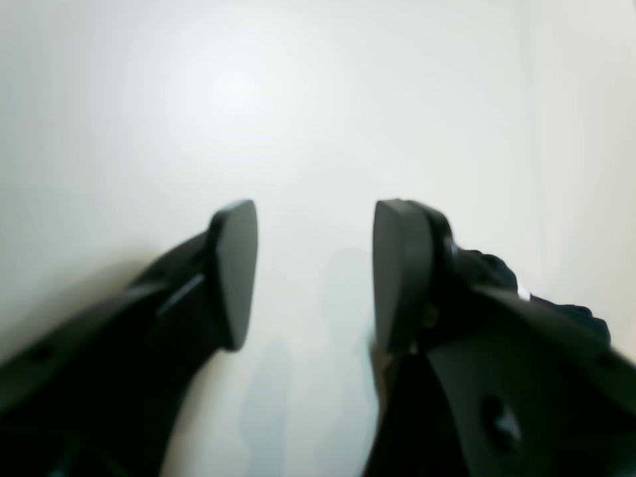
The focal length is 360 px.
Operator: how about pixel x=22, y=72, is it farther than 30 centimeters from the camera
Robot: no
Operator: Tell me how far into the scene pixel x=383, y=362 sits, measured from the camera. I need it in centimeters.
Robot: Looks like 21.5 centimeters.
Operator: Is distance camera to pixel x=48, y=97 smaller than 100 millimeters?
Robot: no
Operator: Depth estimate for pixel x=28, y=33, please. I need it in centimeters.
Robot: It's 12.1 centimeters away.
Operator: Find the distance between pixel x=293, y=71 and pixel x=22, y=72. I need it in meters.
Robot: approx 0.106 meters
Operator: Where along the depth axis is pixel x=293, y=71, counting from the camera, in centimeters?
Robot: Depth: 17.4 centimeters.
